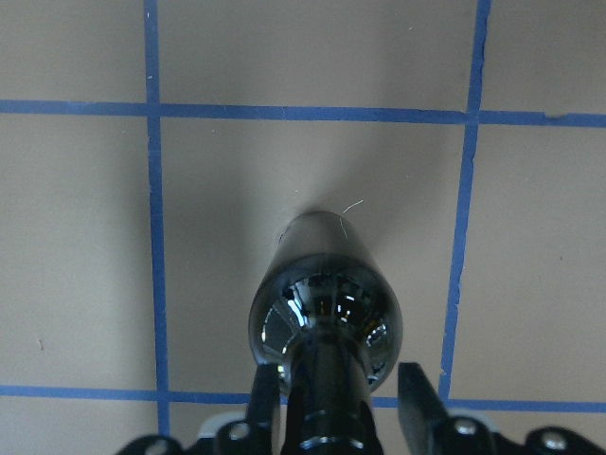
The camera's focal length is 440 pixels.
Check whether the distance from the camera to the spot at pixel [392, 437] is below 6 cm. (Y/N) N
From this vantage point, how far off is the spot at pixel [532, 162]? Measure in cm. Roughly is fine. 34 cm
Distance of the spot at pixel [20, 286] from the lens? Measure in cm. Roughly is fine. 36 cm
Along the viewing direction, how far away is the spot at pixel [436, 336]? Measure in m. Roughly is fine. 0.36 m
